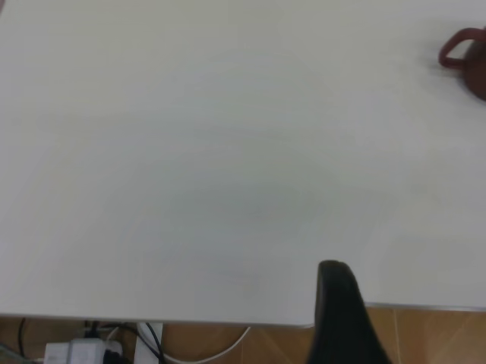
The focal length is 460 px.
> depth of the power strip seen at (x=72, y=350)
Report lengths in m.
1.55 m.
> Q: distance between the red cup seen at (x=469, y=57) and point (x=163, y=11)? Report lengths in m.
0.39 m.
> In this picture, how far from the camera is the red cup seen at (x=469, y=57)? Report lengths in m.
0.57 m.
